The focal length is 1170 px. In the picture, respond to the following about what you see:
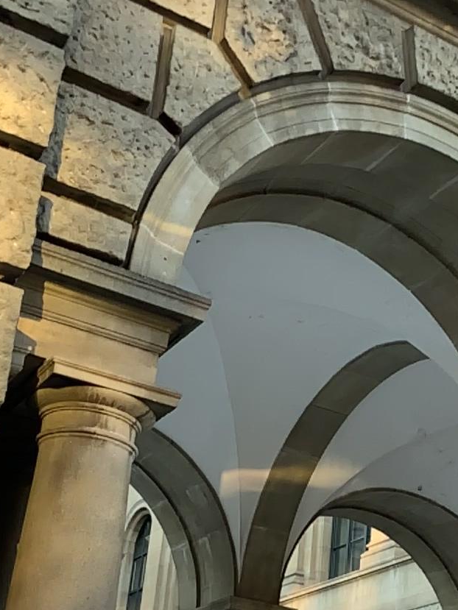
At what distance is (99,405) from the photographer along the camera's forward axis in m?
4.40

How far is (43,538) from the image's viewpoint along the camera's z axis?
4.20m

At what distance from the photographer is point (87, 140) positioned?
15.4ft

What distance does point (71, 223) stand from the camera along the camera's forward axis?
14.7ft
